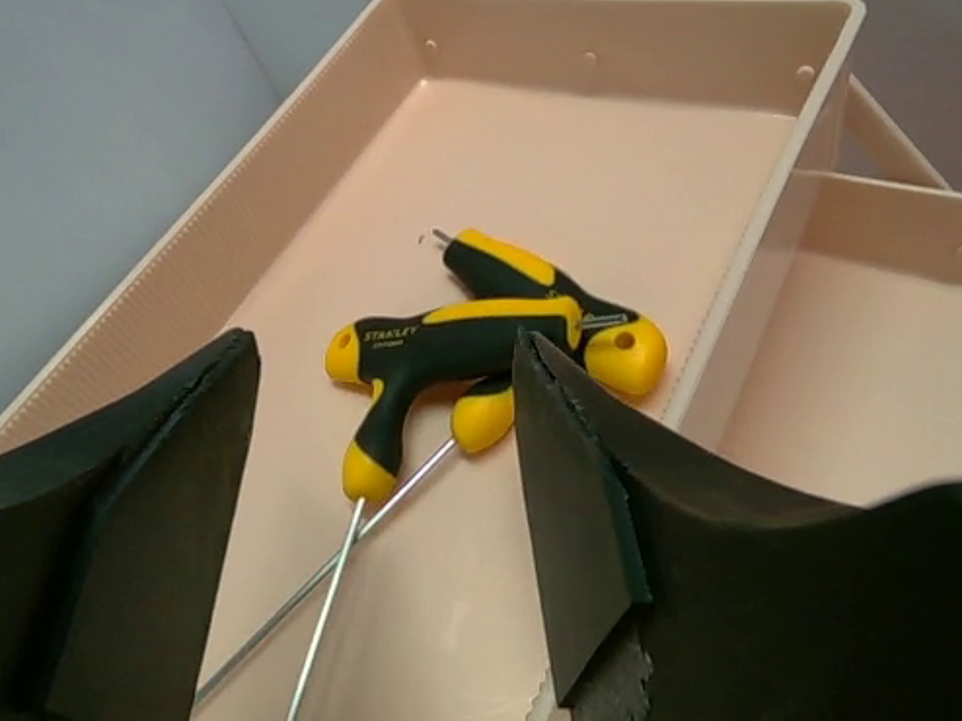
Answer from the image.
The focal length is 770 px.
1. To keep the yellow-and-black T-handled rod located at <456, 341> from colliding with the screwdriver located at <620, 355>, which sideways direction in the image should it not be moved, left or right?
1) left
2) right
2
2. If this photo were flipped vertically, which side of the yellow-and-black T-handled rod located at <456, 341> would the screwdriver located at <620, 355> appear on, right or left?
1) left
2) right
2
